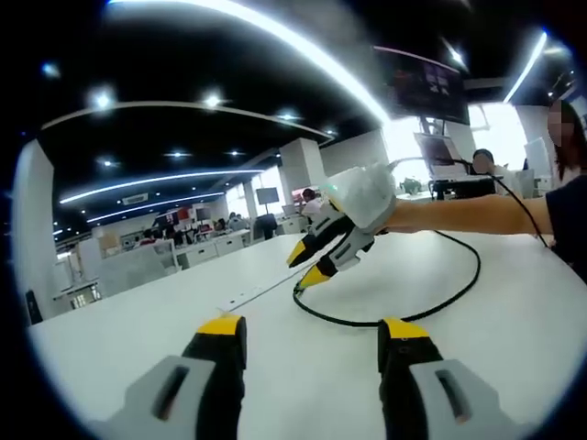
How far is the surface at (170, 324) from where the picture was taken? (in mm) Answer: 263 millimeters
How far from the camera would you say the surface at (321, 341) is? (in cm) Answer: 19.7 centimeters
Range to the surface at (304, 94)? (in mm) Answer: 2862 millimeters
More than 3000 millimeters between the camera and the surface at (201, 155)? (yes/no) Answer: Yes
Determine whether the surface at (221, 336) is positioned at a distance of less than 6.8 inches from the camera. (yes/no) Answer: Yes
